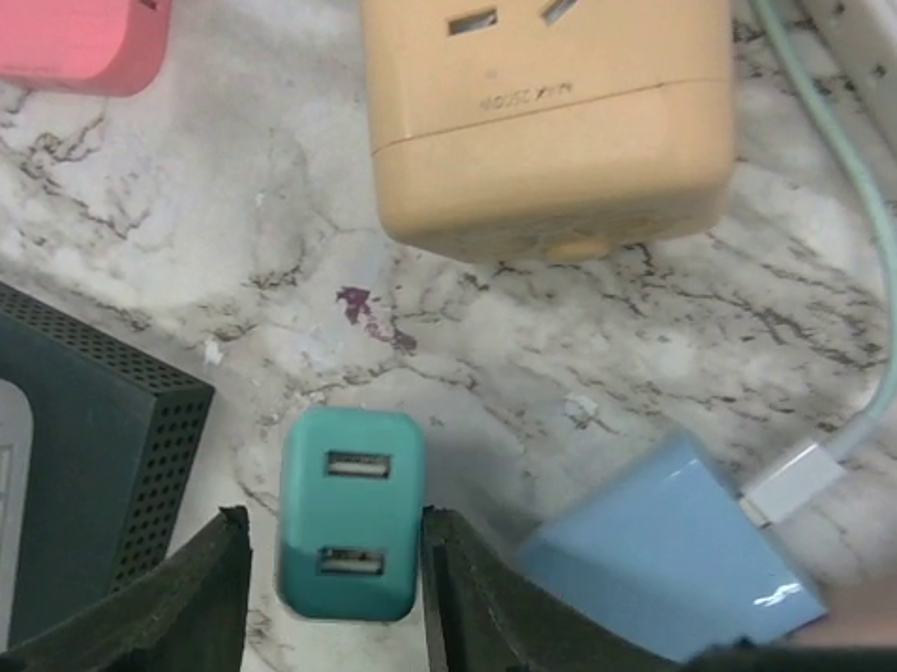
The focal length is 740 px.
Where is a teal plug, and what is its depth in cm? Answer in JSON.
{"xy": [351, 500], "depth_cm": 13.6}
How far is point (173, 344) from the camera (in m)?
0.21
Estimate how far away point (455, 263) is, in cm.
17.6
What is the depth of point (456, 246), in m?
0.14
